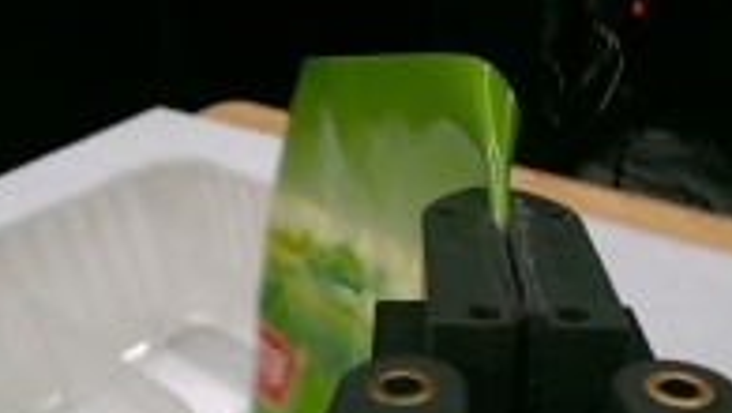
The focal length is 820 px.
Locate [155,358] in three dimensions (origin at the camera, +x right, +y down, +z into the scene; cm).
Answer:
(-10.4, 7.6, 41.4)

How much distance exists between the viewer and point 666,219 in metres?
0.499

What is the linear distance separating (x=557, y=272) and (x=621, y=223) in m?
0.434

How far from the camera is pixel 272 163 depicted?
1.941 feet

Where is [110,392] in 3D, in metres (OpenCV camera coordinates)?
(-0.116, 0.085, 0.378)

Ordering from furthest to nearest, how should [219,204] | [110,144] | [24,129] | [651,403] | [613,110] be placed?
[613,110], [24,129], [110,144], [219,204], [651,403]

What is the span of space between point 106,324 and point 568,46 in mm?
1670

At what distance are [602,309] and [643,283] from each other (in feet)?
1.220

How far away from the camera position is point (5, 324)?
36.8 centimetres

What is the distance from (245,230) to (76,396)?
110 mm

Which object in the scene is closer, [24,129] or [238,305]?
[238,305]

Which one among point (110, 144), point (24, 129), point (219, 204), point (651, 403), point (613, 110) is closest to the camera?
point (651, 403)

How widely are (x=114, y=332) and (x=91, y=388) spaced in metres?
0.030

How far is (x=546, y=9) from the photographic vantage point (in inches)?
70.21

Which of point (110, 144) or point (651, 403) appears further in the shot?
point (110, 144)

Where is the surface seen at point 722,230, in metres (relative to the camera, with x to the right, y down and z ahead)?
(0.218, 0.015, 0.483)

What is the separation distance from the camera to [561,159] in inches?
75.04

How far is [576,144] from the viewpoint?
1926 mm

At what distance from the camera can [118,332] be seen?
0.407 meters

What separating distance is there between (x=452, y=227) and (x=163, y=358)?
1.123 ft

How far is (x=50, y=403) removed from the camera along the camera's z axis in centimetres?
38.8

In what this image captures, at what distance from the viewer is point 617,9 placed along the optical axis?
1.984 metres

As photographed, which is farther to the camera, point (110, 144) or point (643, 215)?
point (110, 144)
